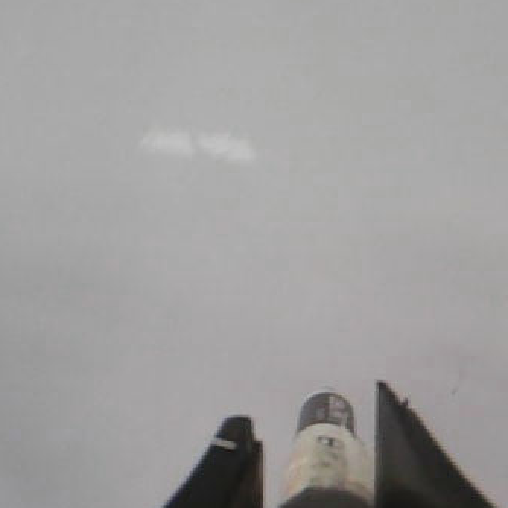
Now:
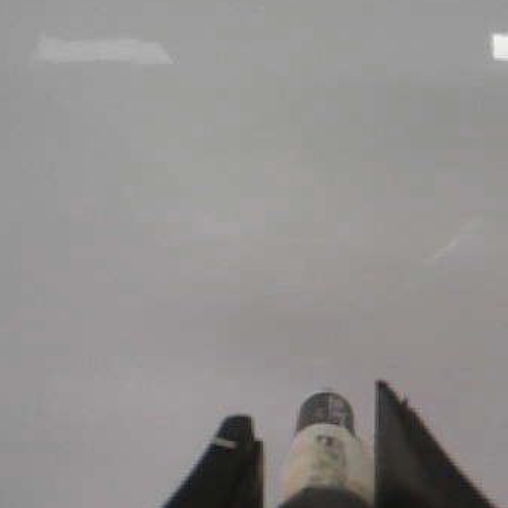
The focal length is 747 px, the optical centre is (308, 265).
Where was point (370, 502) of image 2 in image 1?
on the gripper
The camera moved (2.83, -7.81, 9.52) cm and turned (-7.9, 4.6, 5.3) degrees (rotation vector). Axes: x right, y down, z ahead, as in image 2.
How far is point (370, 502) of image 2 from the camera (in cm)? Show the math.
Same point in image 1: it moves with the camera, so can't triangulate
Depth ≈ 8.5 cm
